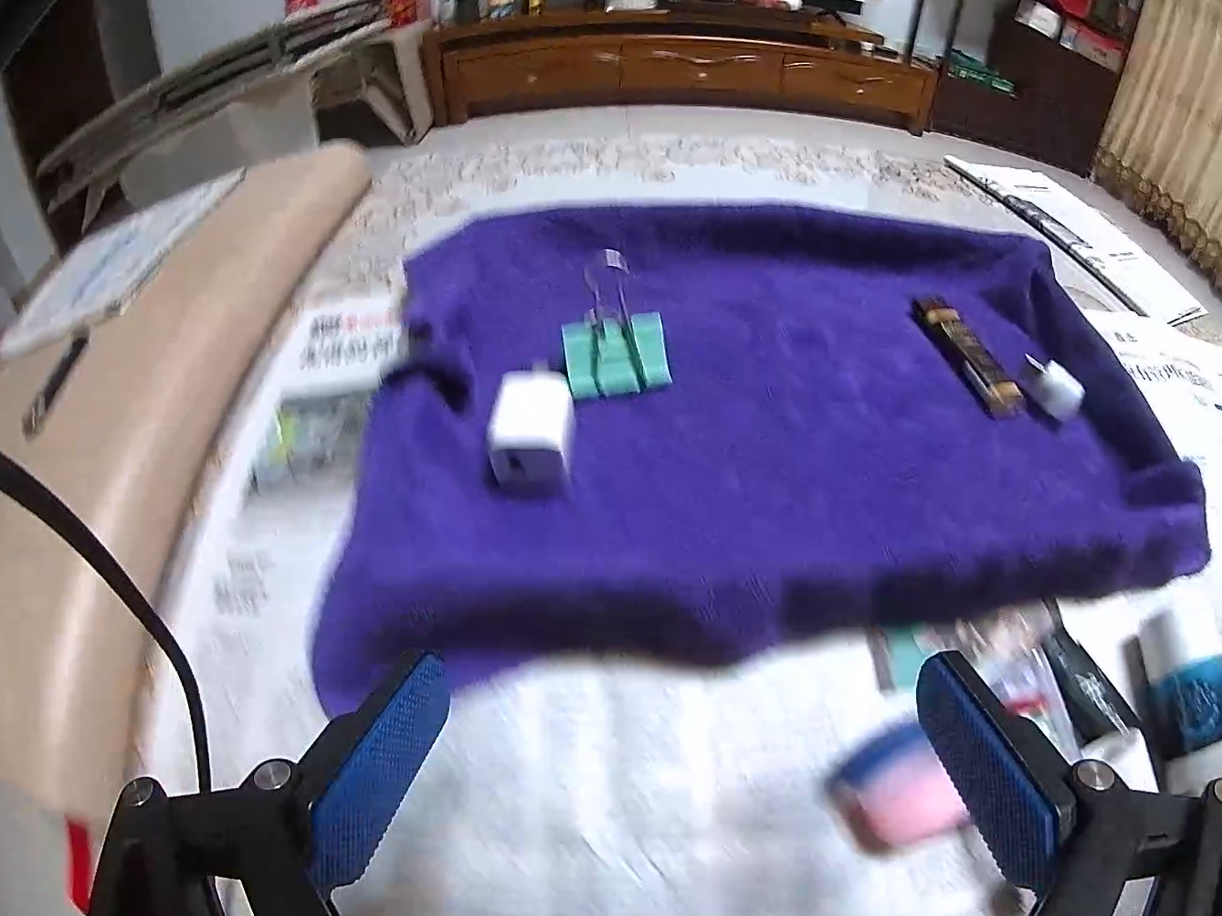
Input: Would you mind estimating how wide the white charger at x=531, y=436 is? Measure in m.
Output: 0.029m
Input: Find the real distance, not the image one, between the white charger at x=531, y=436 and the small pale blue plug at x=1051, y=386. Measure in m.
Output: 0.237m
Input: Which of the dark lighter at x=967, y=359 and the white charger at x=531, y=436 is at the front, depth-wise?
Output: the white charger
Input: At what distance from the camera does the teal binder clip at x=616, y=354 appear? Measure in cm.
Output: 22.0cm
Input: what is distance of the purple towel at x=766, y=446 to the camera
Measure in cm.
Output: 21.3cm
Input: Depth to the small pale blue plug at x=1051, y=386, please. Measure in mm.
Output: 228mm
